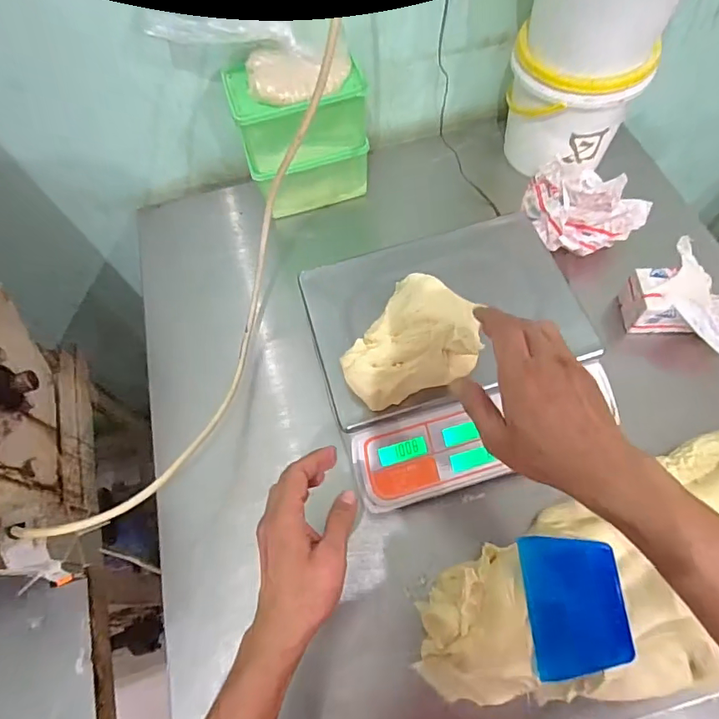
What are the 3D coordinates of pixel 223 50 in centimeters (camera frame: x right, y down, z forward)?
(-19.8, -45.0, 70.5)

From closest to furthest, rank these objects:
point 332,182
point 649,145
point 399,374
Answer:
point 399,374, point 332,182, point 649,145

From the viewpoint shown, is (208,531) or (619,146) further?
(619,146)

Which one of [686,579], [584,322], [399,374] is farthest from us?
[584,322]

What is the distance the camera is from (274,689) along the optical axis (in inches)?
14.07

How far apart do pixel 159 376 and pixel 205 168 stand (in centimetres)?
39.2

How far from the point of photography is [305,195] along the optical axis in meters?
0.816

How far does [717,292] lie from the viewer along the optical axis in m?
0.718

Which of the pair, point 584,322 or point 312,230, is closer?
point 584,322

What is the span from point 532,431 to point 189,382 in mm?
550

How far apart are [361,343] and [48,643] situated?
0.562 m

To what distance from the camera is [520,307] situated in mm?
606

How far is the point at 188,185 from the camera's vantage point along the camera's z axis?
2.890ft

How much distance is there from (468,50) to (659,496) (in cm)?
73.6

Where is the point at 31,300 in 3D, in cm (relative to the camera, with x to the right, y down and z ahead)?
(-60.4, -10.9, 89.2)

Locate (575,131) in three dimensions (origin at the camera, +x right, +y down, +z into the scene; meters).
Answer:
(0.329, -0.347, 0.735)

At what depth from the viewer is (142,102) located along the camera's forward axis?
0.747m

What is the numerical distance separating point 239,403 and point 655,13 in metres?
0.765

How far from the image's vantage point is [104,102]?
738 mm

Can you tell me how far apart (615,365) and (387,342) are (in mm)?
409

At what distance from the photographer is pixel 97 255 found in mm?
971

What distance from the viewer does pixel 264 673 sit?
35.6 centimetres

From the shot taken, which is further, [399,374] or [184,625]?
[184,625]
